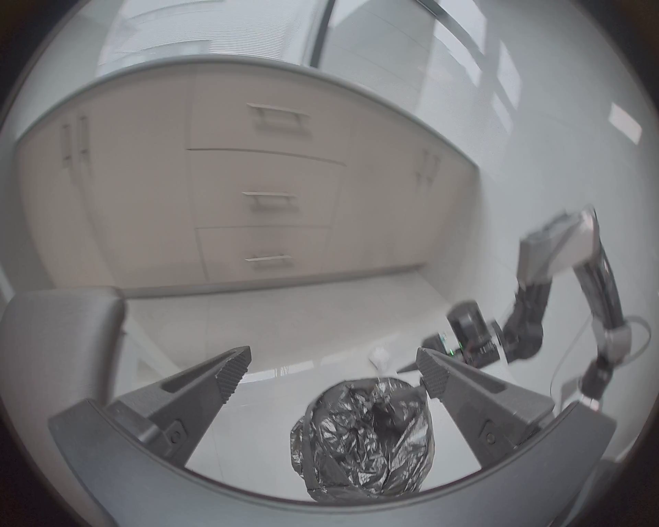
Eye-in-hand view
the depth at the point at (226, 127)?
Looks like 324 mm.
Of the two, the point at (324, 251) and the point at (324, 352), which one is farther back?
The point at (324, 251), by depth.
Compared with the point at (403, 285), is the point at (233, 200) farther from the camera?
Nope.
